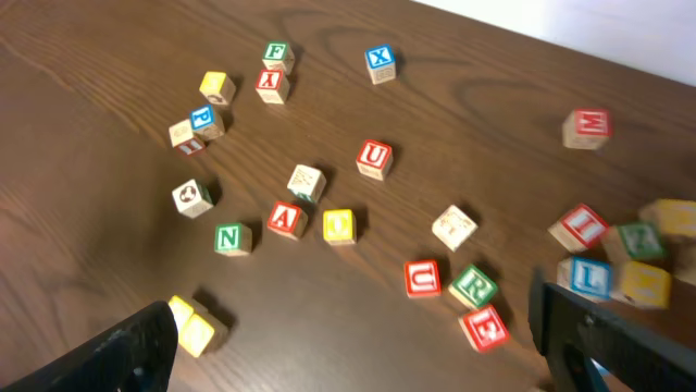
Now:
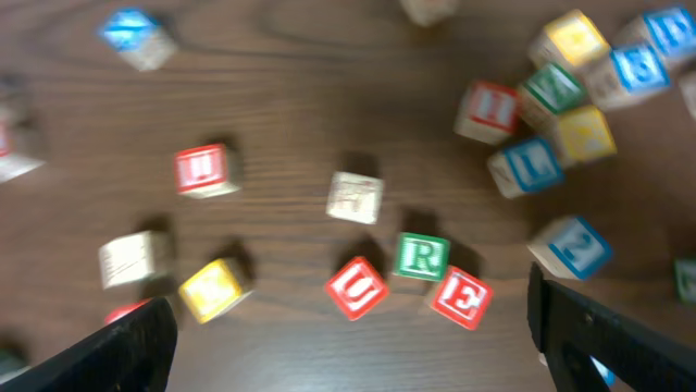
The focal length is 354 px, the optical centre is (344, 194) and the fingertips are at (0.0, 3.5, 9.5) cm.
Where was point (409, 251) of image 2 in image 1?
[468, 277]
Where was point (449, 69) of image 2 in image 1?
[570, 186]
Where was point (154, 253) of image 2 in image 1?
[317, 186]
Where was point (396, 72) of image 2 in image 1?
[530, 168]
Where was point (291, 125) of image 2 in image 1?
[440, 162]
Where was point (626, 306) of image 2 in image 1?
out of view
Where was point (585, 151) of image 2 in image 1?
[638, 294]
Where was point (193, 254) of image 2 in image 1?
[334, 200]
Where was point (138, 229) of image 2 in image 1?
[314, 167]
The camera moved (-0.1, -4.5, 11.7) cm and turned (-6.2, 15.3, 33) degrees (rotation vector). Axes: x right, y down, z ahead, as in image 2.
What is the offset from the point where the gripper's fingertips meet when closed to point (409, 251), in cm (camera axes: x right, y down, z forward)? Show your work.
In image 1: (468, 277)
Lens distortion: small
Corrected for the turn = (468, 277) rotated by (6.2, -15.3, -33) degrees = (385, 186)
Parallax in y = 186 - 251 = -65 px
Pixels from centre = 186 - 194 = -8 px
Depth = (focal length · move down - pixels from centre · move ahead) / parallax = (354 · (-4.5) - (-8) · 11.7) / (-65) = (-1593 - (-93.6)) / (-65) = -1499.4 / (-65) = 23.1 cm
Right of the camera = (x - centre x) · depth / focal length = (409 - 344) · 23.1 / 354 = 4.2 cm
Down from the camera = (y - centre y) · depth / focal length = (251 - 194) · 23.1 / 354 = 3.7 cm
Offset = (right, down, depth) - fingertips = (4.2, 3.7, 23.1) - (0.0, 3.5, 9.5) = (4.2, 0.2, 13.6) cm
Between the fingers? no
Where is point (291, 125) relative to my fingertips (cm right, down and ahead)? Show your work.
In image 1: (440, 162)
Lens distortion: small
Corrected for the turn = (440, 162) rotated by (6.2, -15.3, -33) degrees = (306, 105)
Parallax in y = 105 - 125 = -20 px
Pixels from centre = 105 - 194 = -89 px
Depth = (focal length · move down - pixels from centre · move ahead) / parallax = (354 · (-4.5) - (-89) · 11.7) / (-20) = (-1593 - (-1041.3)) / (-20) = -551.7 / (-20) = 27.6 cm
Right of the camera = (x - centre x) · depth / focal length = (291 - 344) · 27.6 / 354 = -4.1 cm
Down from the camera = (y - centre y) · depth / focal length = (125 - 194) · 27.6 / 354 = -5.4 cm
Offset = (right, down, depth) - fingertips = (-4.1, -5.4, 27.6) - (0.0, 3.5, 9.5) = (-4.1, -8.9, 18.1) cm
Between the fingers? no
